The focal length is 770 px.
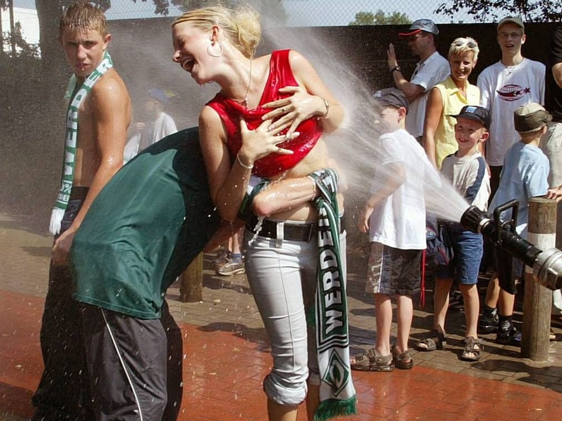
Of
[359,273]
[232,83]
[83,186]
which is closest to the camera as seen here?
[232,83]

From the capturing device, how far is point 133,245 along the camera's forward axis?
3.08 meters

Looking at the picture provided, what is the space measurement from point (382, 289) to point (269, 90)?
2320 millimetres

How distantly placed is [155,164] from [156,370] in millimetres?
852

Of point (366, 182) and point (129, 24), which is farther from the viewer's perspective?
point (129, 24)

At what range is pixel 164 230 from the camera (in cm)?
313

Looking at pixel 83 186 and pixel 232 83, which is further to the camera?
pixel 83 186

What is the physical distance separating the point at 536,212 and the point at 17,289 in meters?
4.94

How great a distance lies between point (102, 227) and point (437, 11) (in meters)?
6.79

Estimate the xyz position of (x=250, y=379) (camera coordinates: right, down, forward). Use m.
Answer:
(-0.20, 1.09, 4.99)

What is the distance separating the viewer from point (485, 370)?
17.2 feet

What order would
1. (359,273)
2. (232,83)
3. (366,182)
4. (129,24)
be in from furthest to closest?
(129,24)
(359,273)
(366,182)
(232,83)

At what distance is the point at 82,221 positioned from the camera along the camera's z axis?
3294 millimetres

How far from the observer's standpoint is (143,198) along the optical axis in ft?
10.2

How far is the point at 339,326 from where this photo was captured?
10.9ft

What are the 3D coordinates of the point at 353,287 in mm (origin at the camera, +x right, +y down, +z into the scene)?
(720, 764, 7683)

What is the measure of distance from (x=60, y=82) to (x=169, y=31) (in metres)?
5.02

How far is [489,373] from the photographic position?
5.18 m

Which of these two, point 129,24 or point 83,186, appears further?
point 129,24

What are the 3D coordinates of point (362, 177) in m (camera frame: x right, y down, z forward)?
(0.69, -0.27, 6.50)

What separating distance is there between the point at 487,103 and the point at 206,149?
4.39 m

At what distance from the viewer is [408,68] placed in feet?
29.6

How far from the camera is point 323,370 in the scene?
3365 millimetres
